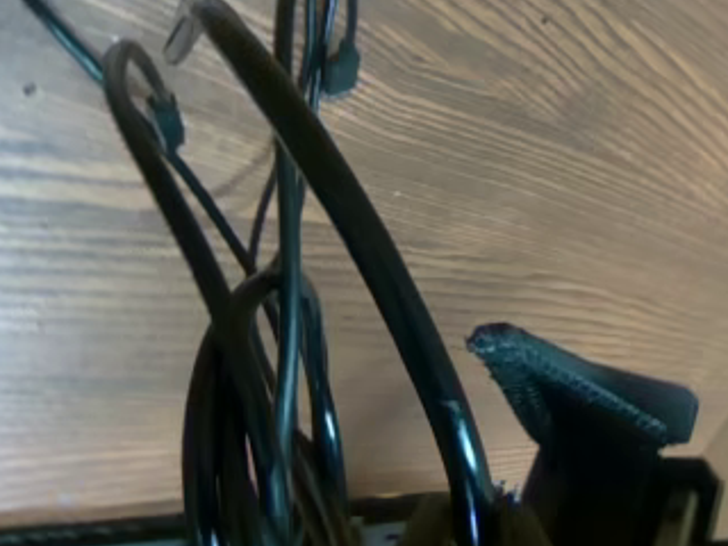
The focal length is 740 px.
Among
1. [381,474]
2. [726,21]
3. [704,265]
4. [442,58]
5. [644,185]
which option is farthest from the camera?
[704,265]

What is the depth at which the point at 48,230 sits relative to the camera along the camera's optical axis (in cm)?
32.3

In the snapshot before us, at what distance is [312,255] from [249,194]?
5.4cm

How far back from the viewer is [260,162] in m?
0.349

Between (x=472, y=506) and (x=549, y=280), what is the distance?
43.3 centimetres

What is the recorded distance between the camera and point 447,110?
0.379 meters

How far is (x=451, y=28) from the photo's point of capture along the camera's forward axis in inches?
13.90

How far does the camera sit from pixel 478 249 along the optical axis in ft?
1.475

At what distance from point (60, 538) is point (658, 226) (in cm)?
43.0

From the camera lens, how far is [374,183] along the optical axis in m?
0.385

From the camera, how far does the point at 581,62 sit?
403 mm

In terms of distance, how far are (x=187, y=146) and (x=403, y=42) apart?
0.356 feet

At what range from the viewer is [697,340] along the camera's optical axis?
2.198 ft

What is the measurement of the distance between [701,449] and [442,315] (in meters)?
0.554

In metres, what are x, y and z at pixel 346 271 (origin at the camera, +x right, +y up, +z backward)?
(-0.008, 0.001, -0.411)

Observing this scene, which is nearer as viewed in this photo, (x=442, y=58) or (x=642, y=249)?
(x=442, y=58)

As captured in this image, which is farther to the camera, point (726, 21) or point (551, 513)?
point (726, 21)

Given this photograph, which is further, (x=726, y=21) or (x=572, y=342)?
(x=572, y=342)

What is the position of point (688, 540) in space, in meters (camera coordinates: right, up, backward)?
(0.107, -0.089, -0.230)

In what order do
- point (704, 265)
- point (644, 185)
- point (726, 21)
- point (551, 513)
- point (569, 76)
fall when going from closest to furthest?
point (551, 513) → point (569, 76) → point (726, 21) → point (644, 185) → point (704, 265)

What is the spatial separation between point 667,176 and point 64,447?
408 millimetres

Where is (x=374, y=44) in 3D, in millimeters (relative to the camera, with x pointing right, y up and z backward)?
(6, 104, -340)

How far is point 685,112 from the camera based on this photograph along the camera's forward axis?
1.551ft
